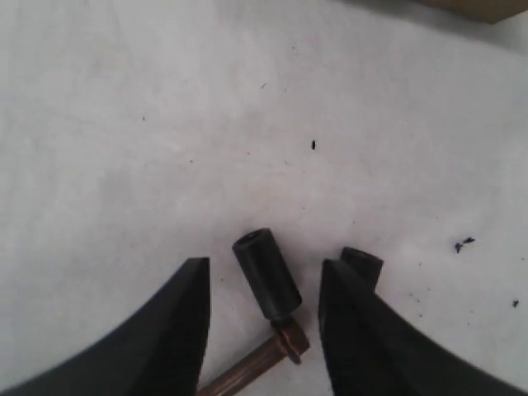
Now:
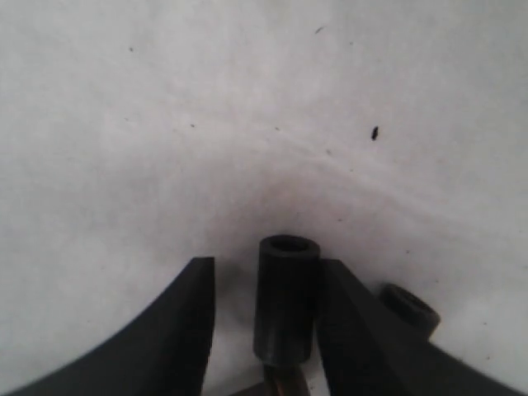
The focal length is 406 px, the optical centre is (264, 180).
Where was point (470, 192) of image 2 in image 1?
[386, 173]
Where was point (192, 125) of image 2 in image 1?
[190, 160]
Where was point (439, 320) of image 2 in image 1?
[381, 264]
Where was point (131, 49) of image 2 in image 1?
[144, 119]
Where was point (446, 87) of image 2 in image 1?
[354, 107]
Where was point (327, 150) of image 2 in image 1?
[285, 162]
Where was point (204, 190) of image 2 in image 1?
[206, 204]
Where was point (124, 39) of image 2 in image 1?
[139, 112]
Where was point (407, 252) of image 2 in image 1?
[354, 222]
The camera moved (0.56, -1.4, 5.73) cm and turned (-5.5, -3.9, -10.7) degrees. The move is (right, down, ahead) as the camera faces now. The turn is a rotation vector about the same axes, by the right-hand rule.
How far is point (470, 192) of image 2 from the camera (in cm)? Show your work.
Same point in image 1: (386, 173)
Lens distortion: small
Without the rotation = (386, 173) rotated by (5.5, 3.9, 10.7) degrees = (420, 160)
Disparity in x = 420 - 470 = -50 px
Pixels from centre = 420 - 264 = 156 px
Depth = (focal length * move right - pixels from centre * move ahead) / disparity = (406 * 0.56 - 156 * 5.73) / (-50) = (227.36 - 893.88) / (-50) = -666.52 / (-50) = 13.3 cm
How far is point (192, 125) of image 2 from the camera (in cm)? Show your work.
Same point in image 1: (190, 160)
Lens distortion: small
Without the rotation = (190, 160) rotated by (5.5, 3.9, 10.7) degrees = (226, 110)
Disparity in x = 226 - 192 = 34 px
Pixels from centre = 226 - 264 = -38 px
Depth = (focal length * move right - pixels from centre * move ahead) / disparity = (406 * 0.56 - (-38) * 5.73) / 34 = (227.36 - (-217.74)) / 34 = 445.1 / 34 = 13.1 cm
